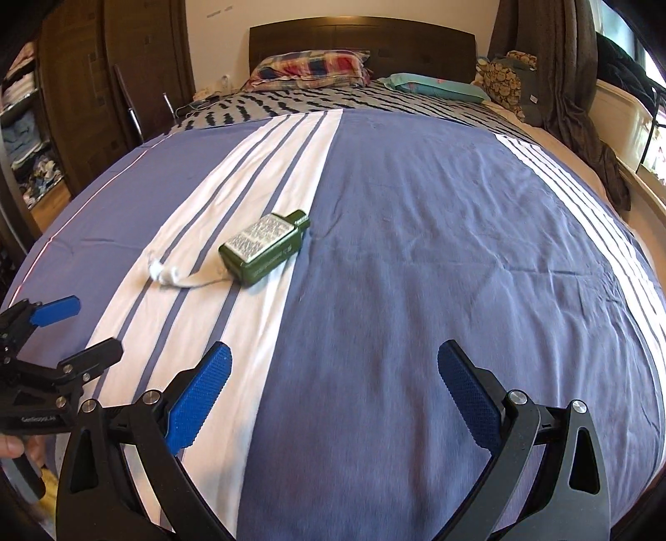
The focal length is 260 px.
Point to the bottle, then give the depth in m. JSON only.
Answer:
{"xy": [264, 247], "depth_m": 0.191}

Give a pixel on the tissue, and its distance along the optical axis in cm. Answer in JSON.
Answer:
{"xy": [170, 273], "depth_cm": 19.4}

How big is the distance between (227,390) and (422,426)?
0.387ft

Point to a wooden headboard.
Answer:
(362, 40)

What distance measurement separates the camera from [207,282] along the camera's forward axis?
20.5 cm

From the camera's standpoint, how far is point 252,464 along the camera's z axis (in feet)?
0.35

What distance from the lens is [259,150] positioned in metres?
0.42

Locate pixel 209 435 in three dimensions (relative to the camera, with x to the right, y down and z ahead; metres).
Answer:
(-0.073, 0.096, 0.118)

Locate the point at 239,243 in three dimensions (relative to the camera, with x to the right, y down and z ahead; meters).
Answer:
(-0.074, -0.025, 0.195)

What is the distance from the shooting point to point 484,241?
0.753ft

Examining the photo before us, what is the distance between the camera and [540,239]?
0.24m

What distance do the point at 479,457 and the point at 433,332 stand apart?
90 mm

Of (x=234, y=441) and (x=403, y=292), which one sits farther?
(x=403, y=292)

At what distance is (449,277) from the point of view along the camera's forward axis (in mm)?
194

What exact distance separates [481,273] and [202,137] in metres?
0.71

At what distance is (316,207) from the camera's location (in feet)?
0.88

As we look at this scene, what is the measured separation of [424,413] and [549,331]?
0.14m

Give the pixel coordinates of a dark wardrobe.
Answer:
[83,104]

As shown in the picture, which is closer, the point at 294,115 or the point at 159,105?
the point at 294,115

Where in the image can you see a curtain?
(570, 83)

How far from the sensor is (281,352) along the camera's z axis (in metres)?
0.16

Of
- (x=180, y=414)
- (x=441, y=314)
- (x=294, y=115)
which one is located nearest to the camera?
(x=180, y=414)
